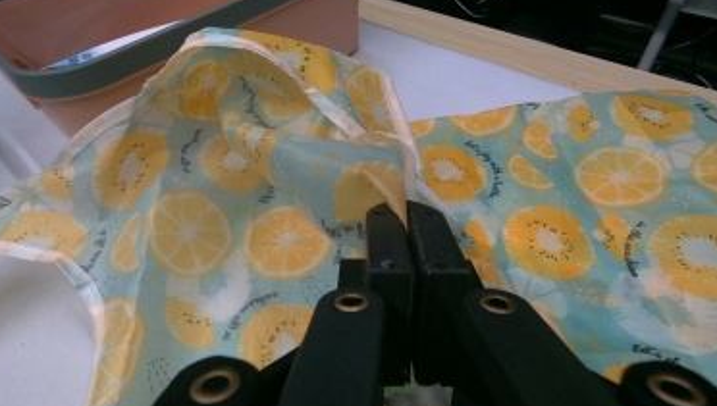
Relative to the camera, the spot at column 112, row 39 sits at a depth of 15 in.
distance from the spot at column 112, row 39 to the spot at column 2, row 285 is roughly 10 in
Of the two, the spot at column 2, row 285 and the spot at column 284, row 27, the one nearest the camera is the spot at column 2, row 285.
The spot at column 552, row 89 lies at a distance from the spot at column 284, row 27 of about 8 in.
